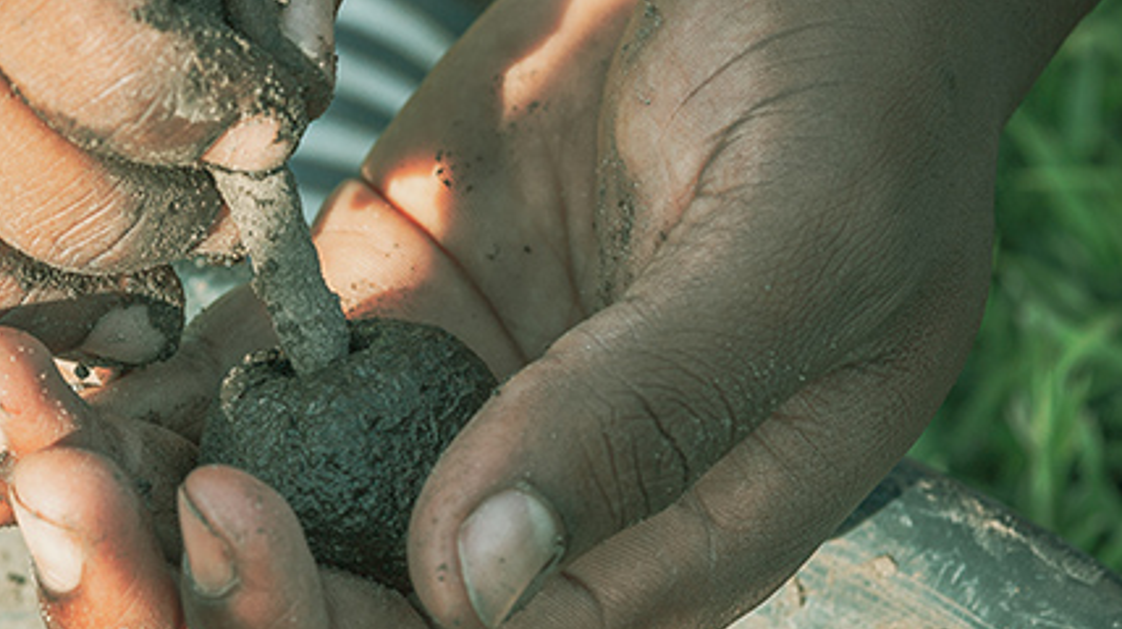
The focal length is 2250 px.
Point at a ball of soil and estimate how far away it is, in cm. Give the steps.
Pixel: (352, 436)
Edges: (268, 483), (481, 362)
Apparent size = √((481 - 268)² + (483 - 362)²) = 245 px
Physical size ≈ 3.1 cm
Depth = focal length × physical size / apparent size = 2250 × 3.1 / 245 = 28.5 cm
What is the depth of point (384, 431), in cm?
28.5
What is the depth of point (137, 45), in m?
0.248
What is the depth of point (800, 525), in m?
0.279
